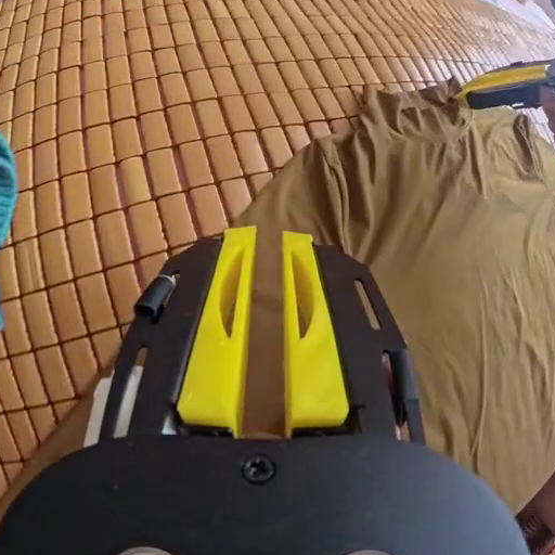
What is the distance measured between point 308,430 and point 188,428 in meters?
0.027

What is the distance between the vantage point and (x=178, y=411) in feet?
0.216

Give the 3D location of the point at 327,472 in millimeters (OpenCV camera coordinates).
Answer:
(9, 36, 51)

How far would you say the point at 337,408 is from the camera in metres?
0.067

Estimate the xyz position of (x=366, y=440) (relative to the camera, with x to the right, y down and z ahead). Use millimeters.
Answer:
(18, 33, 56)

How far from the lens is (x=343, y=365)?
75 millimetres

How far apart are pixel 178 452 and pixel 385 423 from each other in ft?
0.144

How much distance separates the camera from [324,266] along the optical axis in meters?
0.102

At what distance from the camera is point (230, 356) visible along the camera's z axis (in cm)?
7.6

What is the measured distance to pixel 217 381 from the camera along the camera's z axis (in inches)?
2.79

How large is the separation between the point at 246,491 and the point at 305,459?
0.012m

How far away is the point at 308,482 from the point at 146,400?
3.9 centimetres

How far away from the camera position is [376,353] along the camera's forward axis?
7.8 cm

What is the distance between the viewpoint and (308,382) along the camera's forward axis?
0.235 feet

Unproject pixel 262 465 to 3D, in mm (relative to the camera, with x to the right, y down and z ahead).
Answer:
(-3, 36, 54)

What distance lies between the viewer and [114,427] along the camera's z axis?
60 mm
